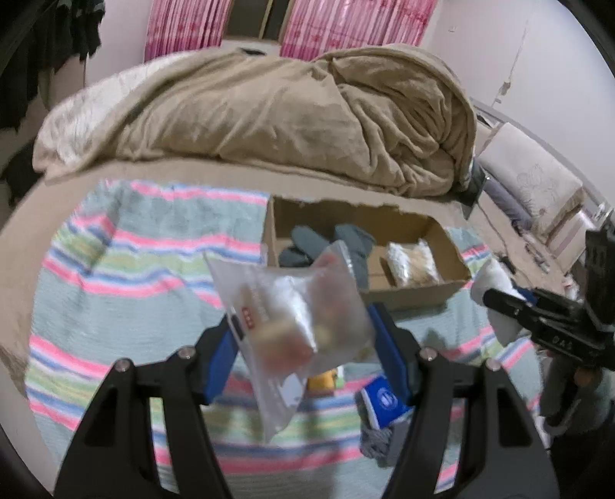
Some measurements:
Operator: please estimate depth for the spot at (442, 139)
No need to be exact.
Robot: 54 centimeters
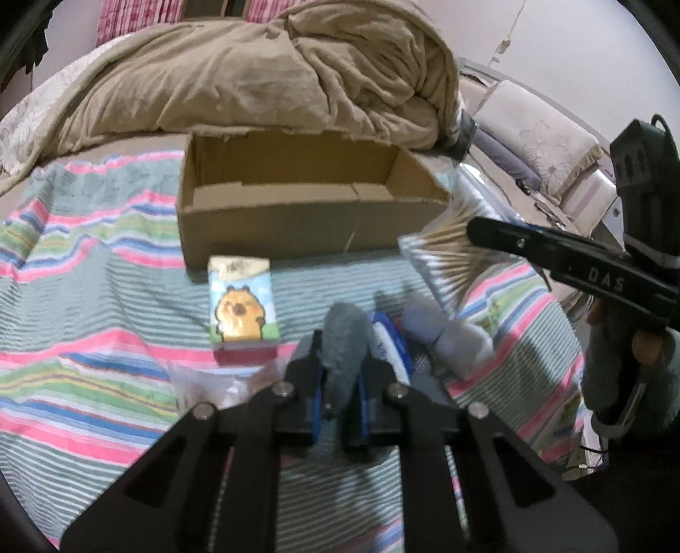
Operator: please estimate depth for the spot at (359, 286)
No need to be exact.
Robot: 23 centimeters
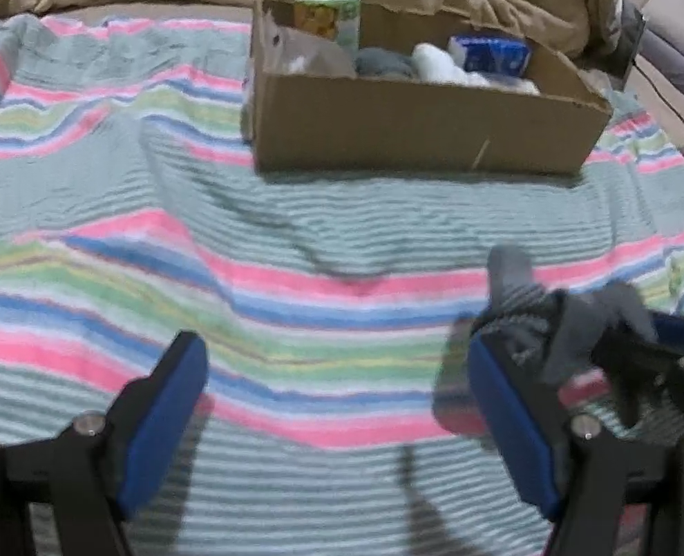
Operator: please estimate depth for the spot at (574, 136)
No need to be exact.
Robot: 26 centimeters
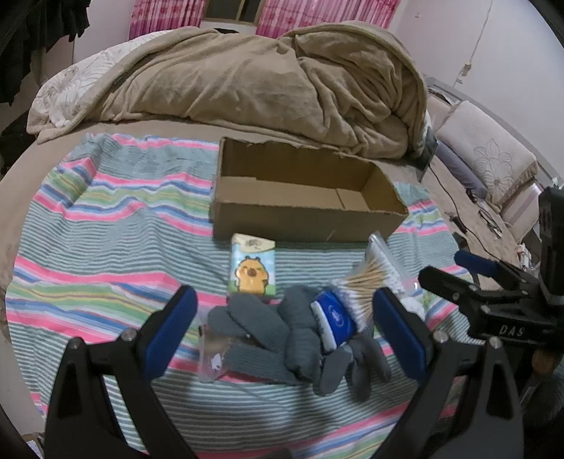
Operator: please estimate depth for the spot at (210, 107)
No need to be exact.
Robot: 44 centimeters
